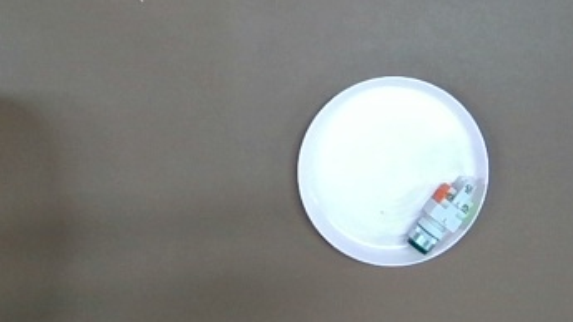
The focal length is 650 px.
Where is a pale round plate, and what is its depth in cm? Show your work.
Location: (392, 138)
Opposite edges: (298, 171), (487, 171)
Size in pixels = 487 − 298 = 189 px
Physical size ≈ 18.4 cm
Depth = focal length × physical size / size in pixels = 650 × 18.4 / 189 = 63.3 cm
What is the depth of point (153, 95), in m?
0.637
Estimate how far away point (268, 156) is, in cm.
64.0
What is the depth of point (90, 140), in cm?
64.2
